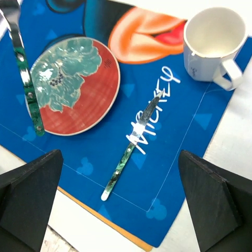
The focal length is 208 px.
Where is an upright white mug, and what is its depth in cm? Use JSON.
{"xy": [212, 44], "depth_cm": 33.9}
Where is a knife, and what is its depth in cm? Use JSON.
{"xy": [134, 141], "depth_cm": 39.1}
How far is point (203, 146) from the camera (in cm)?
35.5
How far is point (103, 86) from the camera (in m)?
0.421
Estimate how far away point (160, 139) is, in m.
0.378
